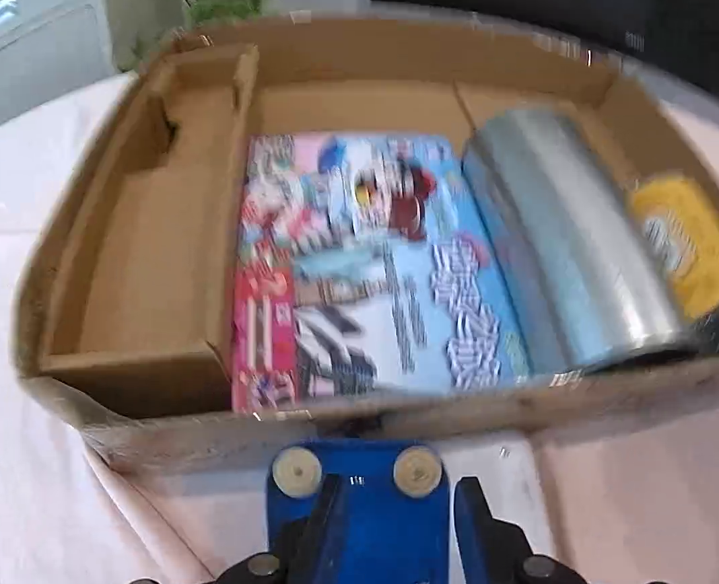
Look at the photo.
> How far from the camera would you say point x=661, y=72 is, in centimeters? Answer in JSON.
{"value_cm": 66.9}
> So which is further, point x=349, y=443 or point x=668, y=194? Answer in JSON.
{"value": "point x=668, y=194"}
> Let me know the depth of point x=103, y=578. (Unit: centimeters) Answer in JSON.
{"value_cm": 13.7}
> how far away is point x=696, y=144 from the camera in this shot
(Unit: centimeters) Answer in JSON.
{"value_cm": 43.6}
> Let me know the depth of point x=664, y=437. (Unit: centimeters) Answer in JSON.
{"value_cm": 18.9}
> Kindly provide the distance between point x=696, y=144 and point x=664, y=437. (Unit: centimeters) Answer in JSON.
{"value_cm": 51.3}
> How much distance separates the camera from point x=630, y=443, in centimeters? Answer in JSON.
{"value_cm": 18.7}
